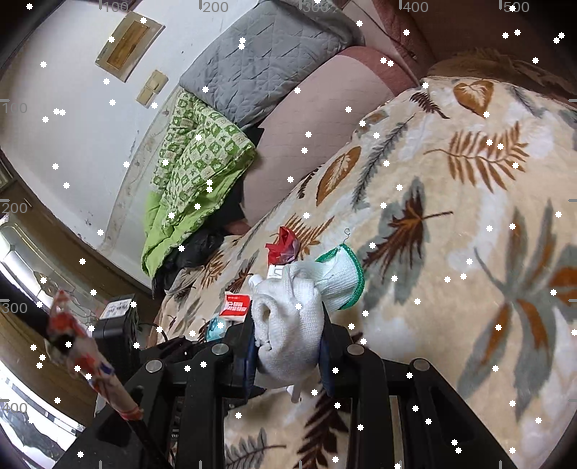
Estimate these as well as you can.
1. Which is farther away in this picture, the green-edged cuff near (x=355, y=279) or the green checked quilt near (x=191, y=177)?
The green checked quilt.
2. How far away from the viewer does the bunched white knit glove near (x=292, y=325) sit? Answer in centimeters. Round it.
About 9 centimetres.
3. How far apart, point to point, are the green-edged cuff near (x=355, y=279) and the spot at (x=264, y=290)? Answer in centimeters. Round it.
About 5 centimetres.
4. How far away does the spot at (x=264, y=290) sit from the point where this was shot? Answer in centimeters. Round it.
About 10 centimetres.
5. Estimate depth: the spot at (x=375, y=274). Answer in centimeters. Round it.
About 23 centimetres.
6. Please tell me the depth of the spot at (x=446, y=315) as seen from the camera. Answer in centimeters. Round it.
About 14 centimetres.
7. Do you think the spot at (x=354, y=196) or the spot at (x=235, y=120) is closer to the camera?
The spot at (x=354, y=196).
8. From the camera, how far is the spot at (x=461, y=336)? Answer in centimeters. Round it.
About 12 centimetres.
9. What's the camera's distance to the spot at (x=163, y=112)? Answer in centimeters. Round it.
About 71 centimetres.
